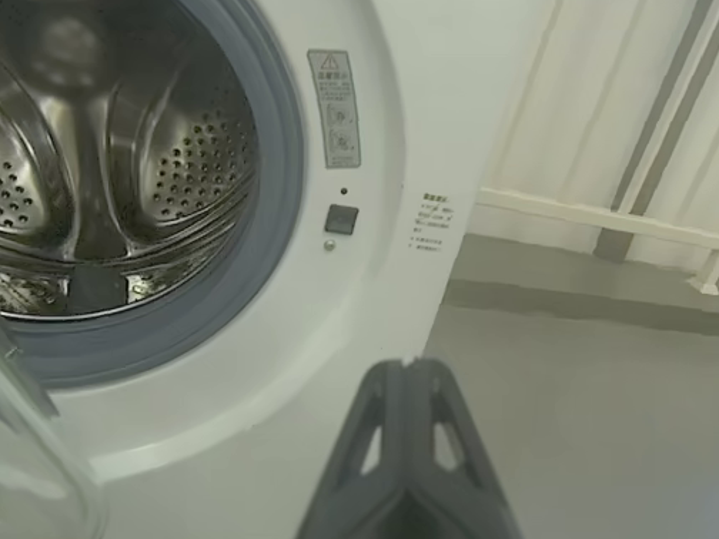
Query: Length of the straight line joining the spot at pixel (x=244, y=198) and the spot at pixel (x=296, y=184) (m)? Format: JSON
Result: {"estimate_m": 0.035}
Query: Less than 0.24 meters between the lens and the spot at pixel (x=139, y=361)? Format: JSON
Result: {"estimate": false}
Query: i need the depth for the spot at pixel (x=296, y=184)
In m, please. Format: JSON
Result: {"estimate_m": 0.477}
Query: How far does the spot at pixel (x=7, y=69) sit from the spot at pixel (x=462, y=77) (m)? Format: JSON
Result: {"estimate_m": 0.271}
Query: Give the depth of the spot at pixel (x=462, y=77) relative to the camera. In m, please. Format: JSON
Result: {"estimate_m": 0.461}
